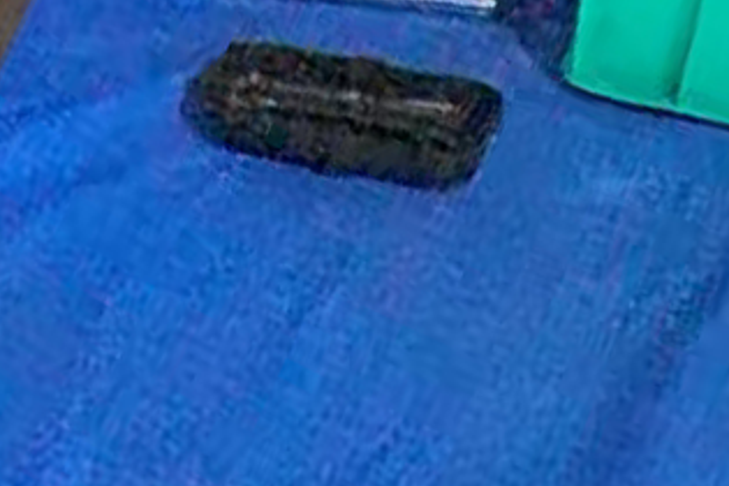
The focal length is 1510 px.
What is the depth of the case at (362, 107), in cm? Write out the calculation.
Opposite edges: (186, 88), (492, 141)
Real size ≈ 12.2 cm
Size in pixels = √((492 - 186)² + (141 - 88)²) = 311 px
Depth = focal length · real size / size in pixels = 1510 · 12.2 / 311 = 59.2 cm
